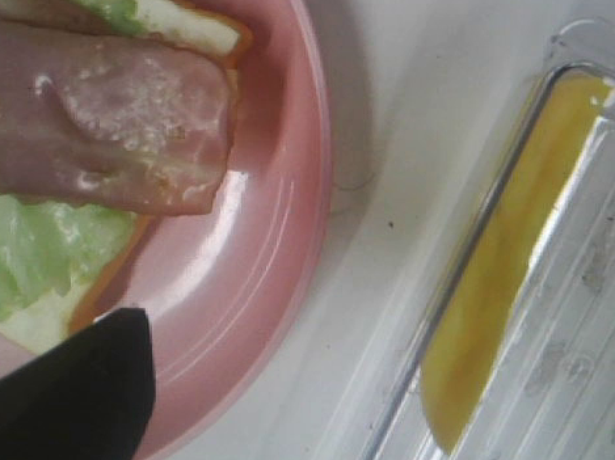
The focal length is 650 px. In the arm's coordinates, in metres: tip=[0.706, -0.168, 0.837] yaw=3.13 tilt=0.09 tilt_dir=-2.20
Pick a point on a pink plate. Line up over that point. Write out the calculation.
Pink plate: at (219, 279)
Spot straight below the gripper: (385, 206)
Offset right in the picture ~ -0.051 m
Offset up in the picture ~ -0.021 m
Picture right, in the arm's axes = (cos(yaw), sin(yaw)) = (cos(3.13), sin(3.13)) = (-1.000, 0.012)
Picture up, in the arm's axes = (-sin(yaw), cos(yaw)) = (-0.012, -1.000)
Move = offset right * picture right + offset up * picture up = -0.051 * (-1.000, 0.012) + (-0.021) * (-0.012, -1.000) = (0.051, 0.020) m
New position = tip + move = (0.706, -0.168) + (0.051, 0.020) = (0.757, -0.148) m
Distance to move = sqrt(0.051**2 + 0.020**2) = 0.055 m
Already lined up (within 0.02 m)? 0.055 >= 0.02, so no
